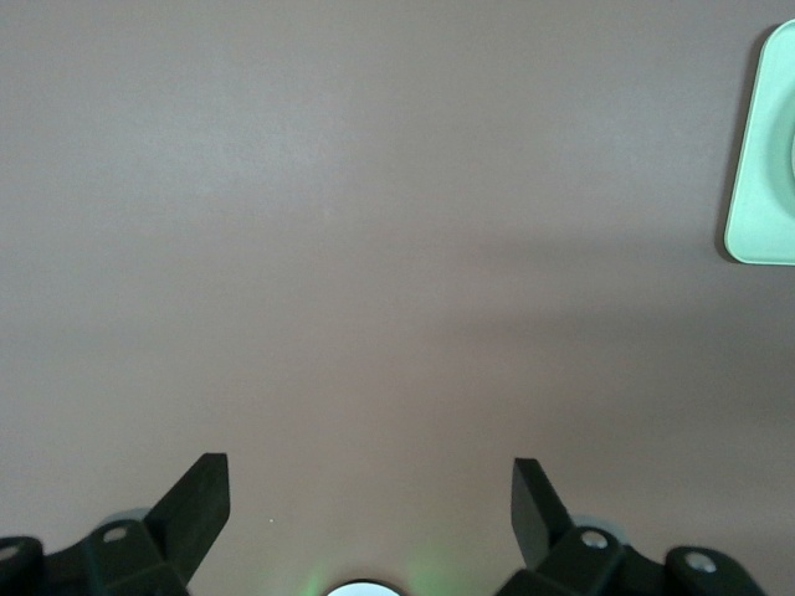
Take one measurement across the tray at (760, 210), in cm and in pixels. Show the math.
Physical span ~ 23.3 cm
Opposite edges: (758, 58), (758, 265)
Span in the image = 265 - 58 = 207 px
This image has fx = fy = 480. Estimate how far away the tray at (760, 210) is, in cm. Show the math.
Depth = focal length * physical span / span in the image = 480 * 23.3 / 207 = 54.0 cm
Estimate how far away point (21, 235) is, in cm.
58.0
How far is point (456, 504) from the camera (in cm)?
65.1
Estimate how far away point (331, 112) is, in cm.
55.0
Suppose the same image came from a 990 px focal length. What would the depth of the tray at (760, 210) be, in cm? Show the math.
Depth = focal length * physical span / span in the image = 990 * 23.3 / 207 = 111.4 cm
